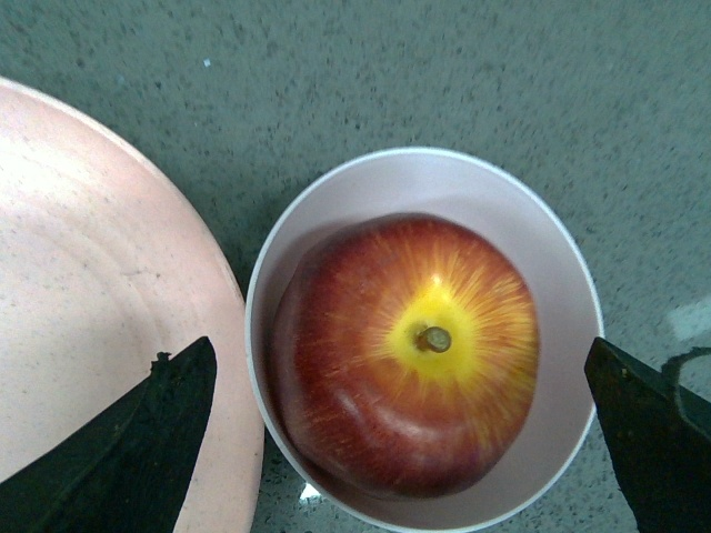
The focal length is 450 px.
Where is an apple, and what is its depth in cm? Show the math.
Pixel: (403, 363)
Endpoints: (403, 214), (403, 496)
Span in pixels = 496 - 214 = 282 px
Real span ~ 7.1 cm
Depth = focal length * real span / span in pixels = 450 * 7.1 / 282 = 11.3 cm
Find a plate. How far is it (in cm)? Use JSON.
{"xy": [117, 277], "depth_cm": 15.1}
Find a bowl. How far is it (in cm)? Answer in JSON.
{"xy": [452, 185], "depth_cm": 14.6}
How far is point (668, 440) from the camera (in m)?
0.076
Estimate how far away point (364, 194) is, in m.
0.142
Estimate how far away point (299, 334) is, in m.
0.111
